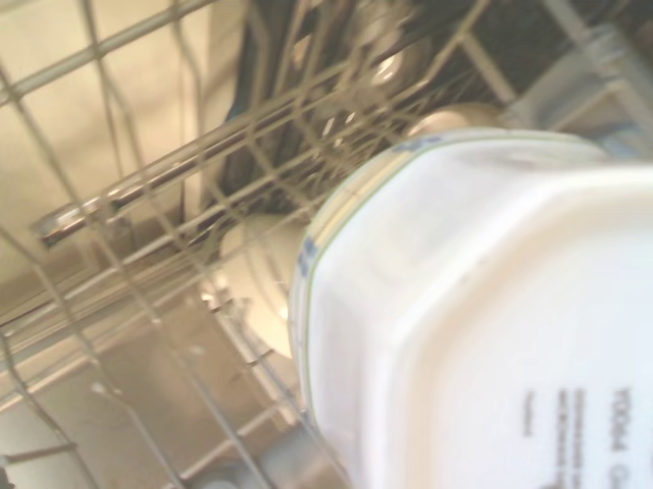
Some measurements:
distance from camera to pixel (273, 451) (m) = 0.31
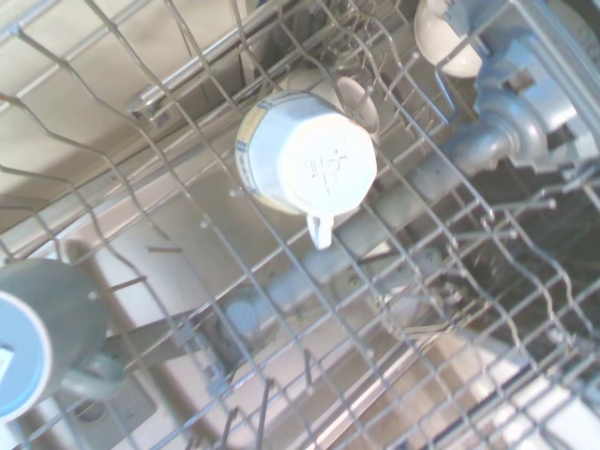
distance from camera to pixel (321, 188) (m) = 0.32
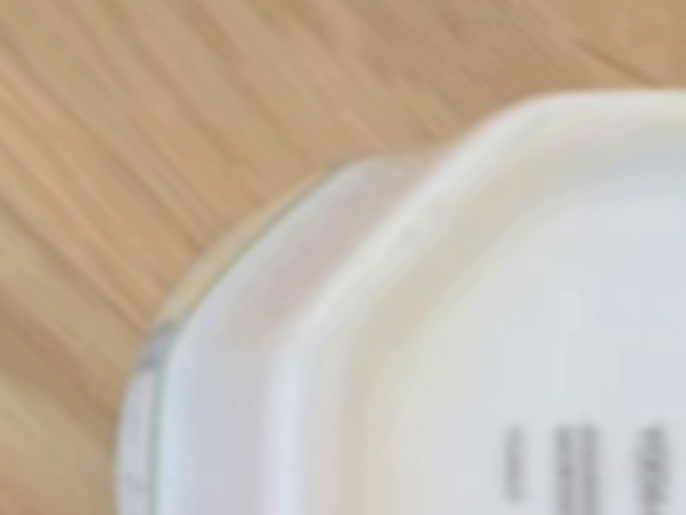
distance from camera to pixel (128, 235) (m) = 0.15
